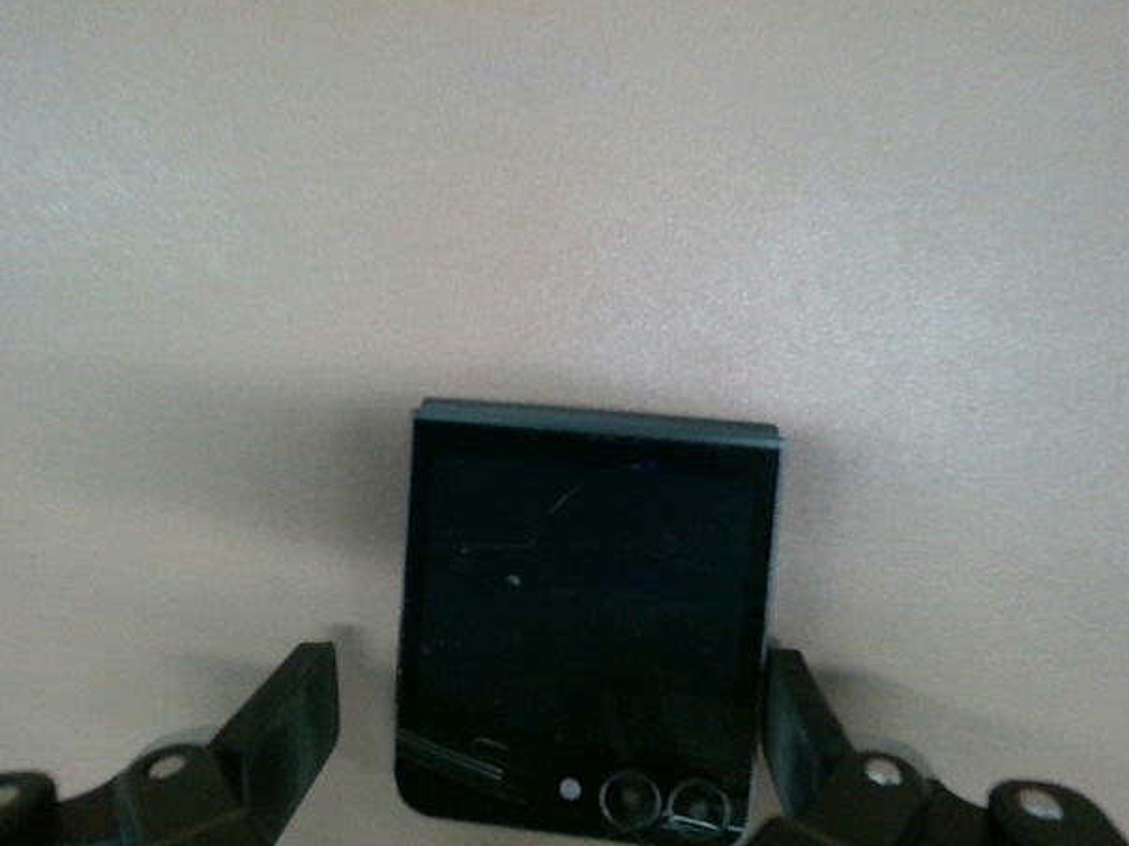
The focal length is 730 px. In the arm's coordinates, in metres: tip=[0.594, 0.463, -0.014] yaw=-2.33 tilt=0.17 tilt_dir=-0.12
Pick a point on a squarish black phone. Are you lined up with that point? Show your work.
Squarish black phone: pixel (586, 607)
Going straight down, the gripper lands at: (556, 663)
Error right in the image ≈ 0.010 m
Error up in the image ≈ 0.020 m
Image right, in the arm's axes = (cos(yaw), sin(yaw)) = (cos(-2.33), sin(-2.33)) = (-0.688, -0.725)
Image up, in the arm's axes = (-sin(yaw), cos(yaw)) = (0.725, -0.688)
Move = error right × image right + error up × image up = 0.010 × (-0.688, -0.725) + 0.020 × (0.725, -0.688) = (0.008, -0.021) m
Target = tip + move = (0.594, 0.463) + (0.008, -0.021) = (0.602, 0.442) m
Length of the move = √(0.008² + (-0.021)²) = 0.022 m
Lined up (within 0.02 m)? 0.022 ≥ 0.02, so no
